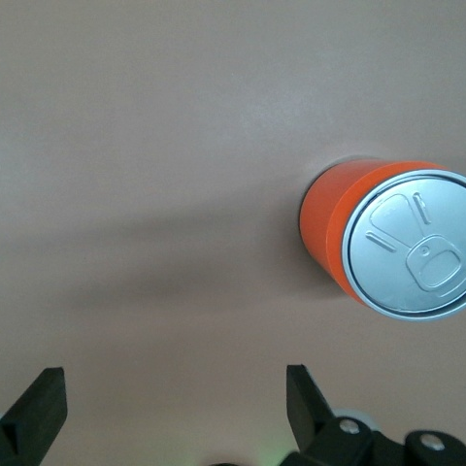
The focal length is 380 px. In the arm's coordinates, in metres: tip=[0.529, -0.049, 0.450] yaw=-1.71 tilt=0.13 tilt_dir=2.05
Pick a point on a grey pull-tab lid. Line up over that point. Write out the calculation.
Grey pull-tab lid: at (424, 237)
Where the gripper would land: (220, 218)
Gap right in the picture: about 0.222 m
Gap up in the picture: about 0.011 m, ignoring height (the point only appears below the landing spot because of the viewpoint)
Picture right, in the arm's axes = (cos(yaw), sin(yaw)) = (cos(-1.71), sin(-1.71)) = (-0.139, -0.990)
Picture up, in the arm's axes = (-sin(yaw), cos(yaw)) = (0.990, -0.139)
Move = gap right * picture right + gap up * picture up = 0.222 * (-0.139, -0.990) + 0.011 * (0.990, -0.139) = (-0.020, -0.221) m
Target = tip + move = (0.529, -0.049) + (-0.020, -0.221) = (0.509, -0.270) m
Length of the move = sqrt((-0.020)^2 + (-0.221)^2) = 0.222 m
Lined up before moving (within 0.02 m)? 0.222 >= 0.02, so no
